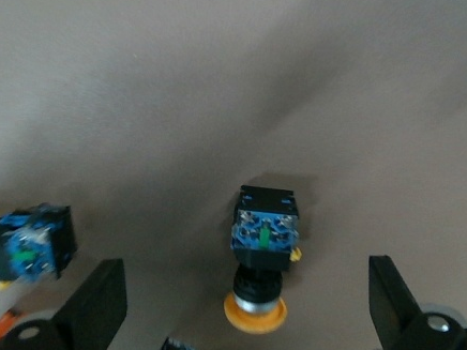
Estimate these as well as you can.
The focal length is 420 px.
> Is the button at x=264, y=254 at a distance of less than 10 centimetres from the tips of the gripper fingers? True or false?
True
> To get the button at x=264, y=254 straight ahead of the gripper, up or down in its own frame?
Down
